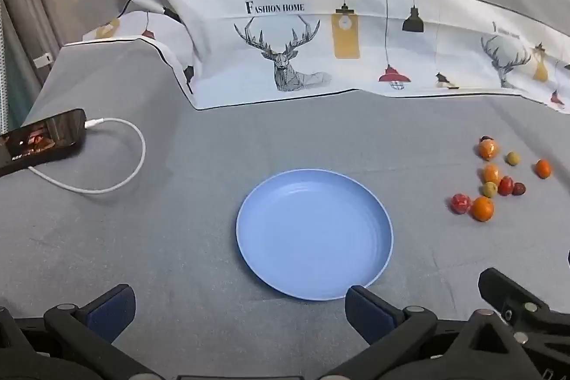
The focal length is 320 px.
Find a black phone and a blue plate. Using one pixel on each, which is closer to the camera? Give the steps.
Black phone: at (55, 138), depth ≈ 30.8 cm
Blue plate: at (313, 232), depth ≈ 40.8 cm
Depths: 30.8 < 40.8
Closer: black phone
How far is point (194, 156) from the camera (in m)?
0.500
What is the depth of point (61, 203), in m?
0.284
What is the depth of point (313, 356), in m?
0.316
